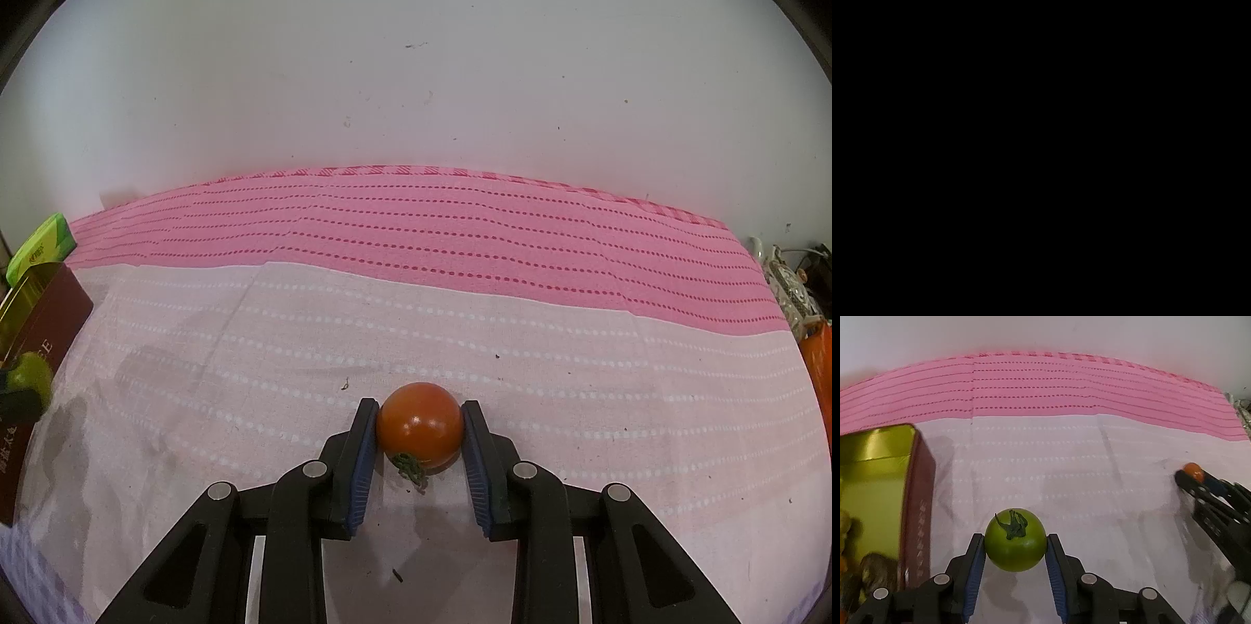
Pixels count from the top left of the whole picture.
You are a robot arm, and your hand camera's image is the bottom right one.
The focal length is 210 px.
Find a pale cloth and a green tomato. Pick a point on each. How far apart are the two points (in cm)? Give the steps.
Pale cloth: at (1051, 466), depth ≈ 19.8 cm
Green tomato: at (1015, 540), depth ≈ 10.7 cm
Difference in the image plane ≈ 5.8 cm
Depth difference = 19.8 − 10.7 = 9.1 cm
Straight-line distance = √(difference in the image plane² + depth difference²) = √(5.8² + 9.1²) = 10.8 cm
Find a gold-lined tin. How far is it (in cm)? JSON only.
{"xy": [857, 452], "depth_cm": 17.6}
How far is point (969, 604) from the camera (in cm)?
7.3
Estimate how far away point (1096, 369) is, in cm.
27.7
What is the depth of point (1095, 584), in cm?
7.2
